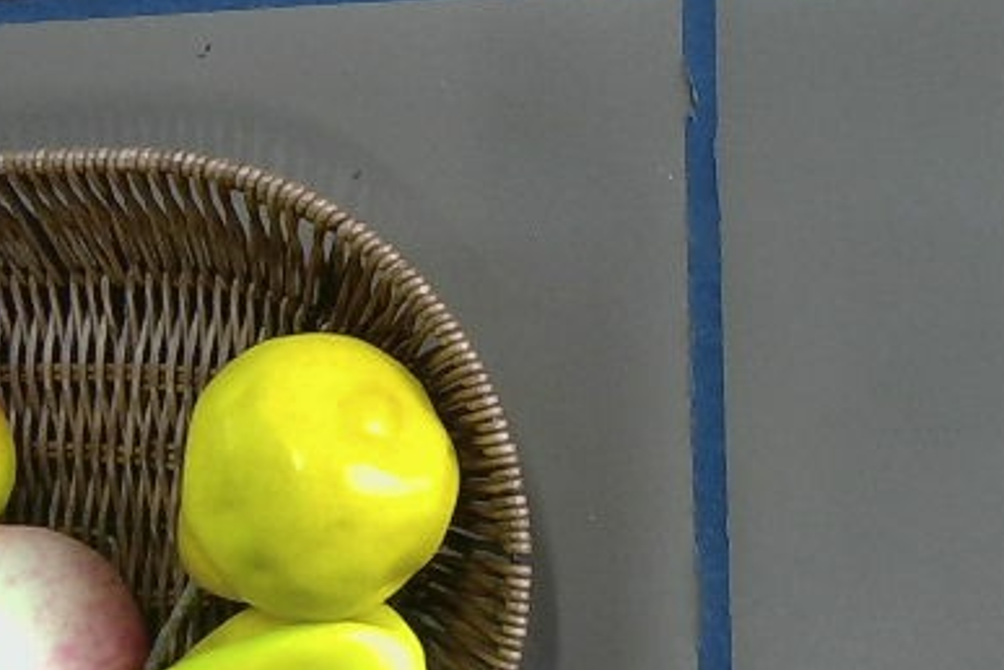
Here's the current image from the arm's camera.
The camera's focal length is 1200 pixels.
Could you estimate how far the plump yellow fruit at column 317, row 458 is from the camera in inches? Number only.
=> 11.8
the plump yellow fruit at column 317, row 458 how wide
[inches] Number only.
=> 2.8
